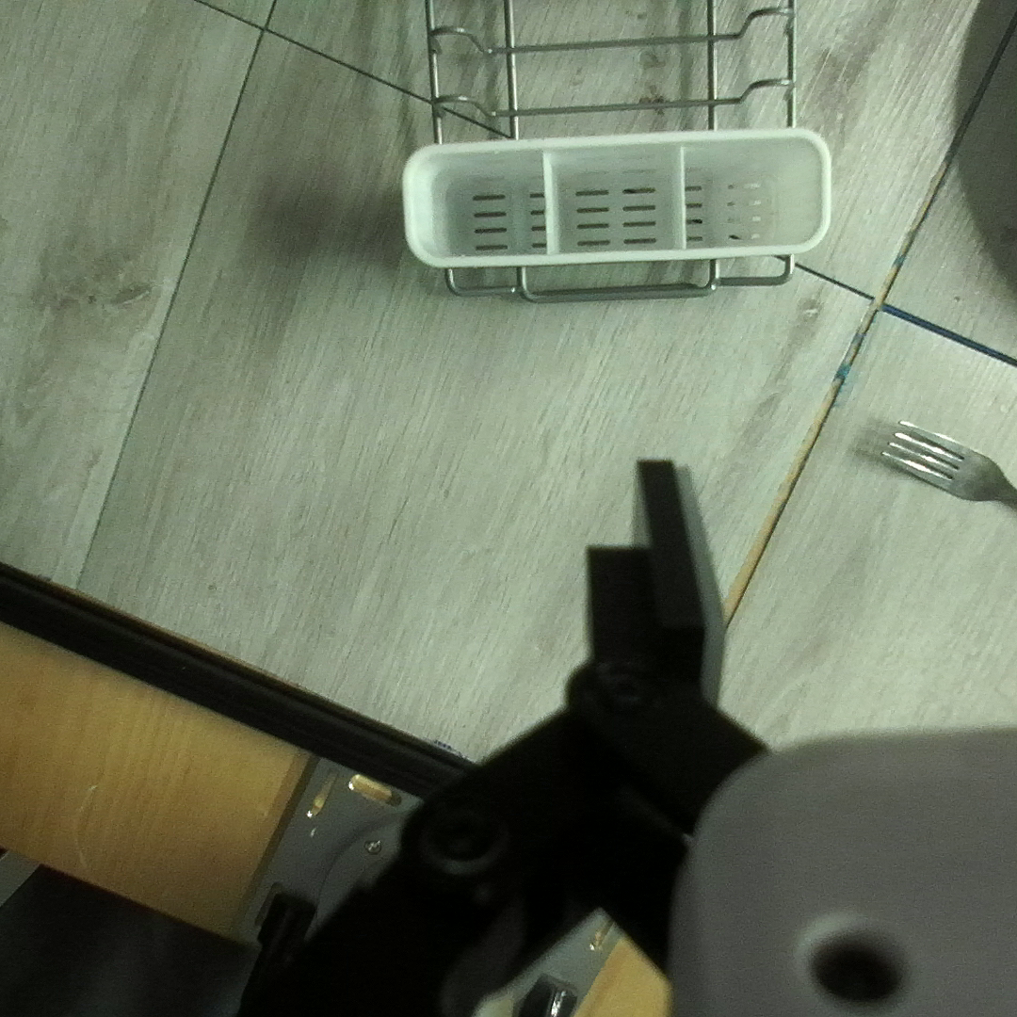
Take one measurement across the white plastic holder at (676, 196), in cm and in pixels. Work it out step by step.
True span ≈ 15.8 cm
Edge pixels: (404, 207), (828, 189)
Span in pixels = √((828 − 404)² + (207 − 189)²) = 424 px
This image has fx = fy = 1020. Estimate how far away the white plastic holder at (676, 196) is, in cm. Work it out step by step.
Depth = focal length × true span ÷ span in pixels = 1020 × 15.8 ÷ 424 = 38.0 cm
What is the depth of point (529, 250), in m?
0.389
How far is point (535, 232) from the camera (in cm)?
39.0
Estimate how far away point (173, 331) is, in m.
0.499
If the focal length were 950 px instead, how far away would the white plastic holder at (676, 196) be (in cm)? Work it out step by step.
Depth = focal length × true span ÷ span in pixels = 950 × 15.8 ÷ 424 = 35.4 cm
